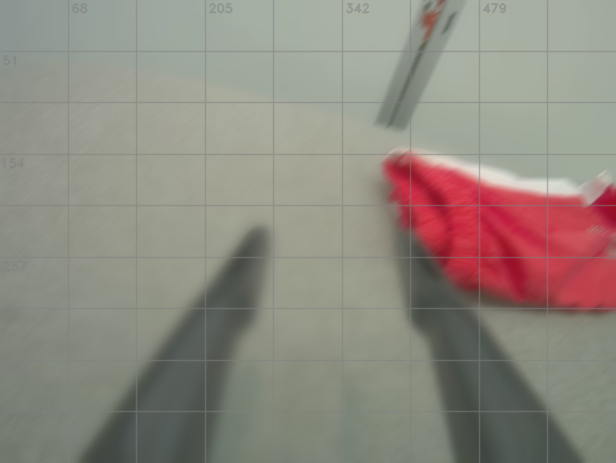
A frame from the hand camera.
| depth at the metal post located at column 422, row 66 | 25 inches |
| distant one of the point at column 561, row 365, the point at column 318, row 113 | the point at column 318, row 113 |
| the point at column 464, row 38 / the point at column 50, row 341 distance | 30 inches |
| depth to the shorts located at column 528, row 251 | 8 inches |
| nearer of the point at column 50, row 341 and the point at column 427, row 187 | the point at column 50, row 341 |
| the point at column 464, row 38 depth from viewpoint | 23 inches |
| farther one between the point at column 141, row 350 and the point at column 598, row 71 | the point at column 598, row 71 |
